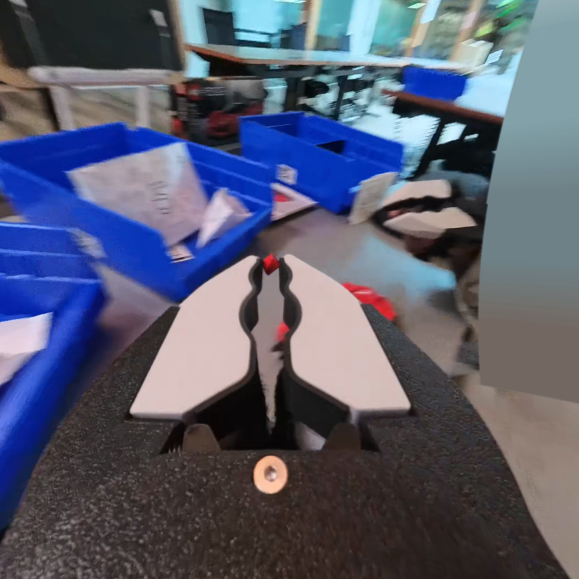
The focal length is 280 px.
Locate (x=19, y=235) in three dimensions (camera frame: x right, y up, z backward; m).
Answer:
(-0.221, 0.044, -0.215)

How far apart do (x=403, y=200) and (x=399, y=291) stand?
5.35 inches

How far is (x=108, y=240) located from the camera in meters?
0.28

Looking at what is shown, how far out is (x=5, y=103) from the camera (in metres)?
2.72

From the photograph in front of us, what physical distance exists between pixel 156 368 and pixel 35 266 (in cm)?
25.2

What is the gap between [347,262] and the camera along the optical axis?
42.5cm

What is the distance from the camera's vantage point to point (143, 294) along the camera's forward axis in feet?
1.03

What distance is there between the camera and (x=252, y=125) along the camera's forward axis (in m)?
0.55

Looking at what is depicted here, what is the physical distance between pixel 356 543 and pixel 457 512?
0.02 m

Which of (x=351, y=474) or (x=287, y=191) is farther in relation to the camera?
(x=287, y=191)

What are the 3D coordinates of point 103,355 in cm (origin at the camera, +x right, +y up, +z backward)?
(-17.3, -6.1, -25.4)

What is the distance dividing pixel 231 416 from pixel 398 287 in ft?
1.20

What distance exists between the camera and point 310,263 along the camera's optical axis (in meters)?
0.41

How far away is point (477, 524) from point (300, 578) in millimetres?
28

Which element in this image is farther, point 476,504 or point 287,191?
point 287,191

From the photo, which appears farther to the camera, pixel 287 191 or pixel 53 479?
pixel 287 191

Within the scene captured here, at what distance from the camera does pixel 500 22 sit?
14.712 ft

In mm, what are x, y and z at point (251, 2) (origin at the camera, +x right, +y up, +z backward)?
(-623, 4626, -4345)

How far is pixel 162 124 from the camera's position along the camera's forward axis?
266.3 centimetres

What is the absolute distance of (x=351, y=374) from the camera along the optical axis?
0.07m

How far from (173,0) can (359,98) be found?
181.98 inches
